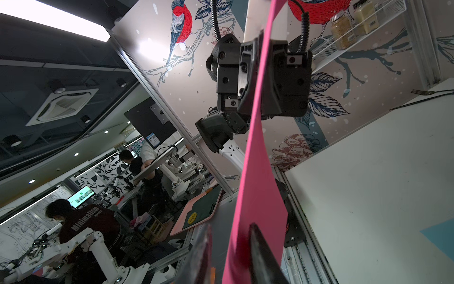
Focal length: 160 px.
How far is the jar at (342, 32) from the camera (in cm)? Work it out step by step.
Real span ≈ 11.3 cm
Edges: (336, 14), (348, 46)
Span in the image = √((348 − 336)² + (46 − 14)²) = 34 px
Distance = focal length × real span ÷ span in the image = 160 × 11.3 ÷ 34 = 53.2 cm
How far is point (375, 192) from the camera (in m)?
0.455
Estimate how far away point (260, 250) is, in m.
0.075
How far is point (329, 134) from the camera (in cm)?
78.6
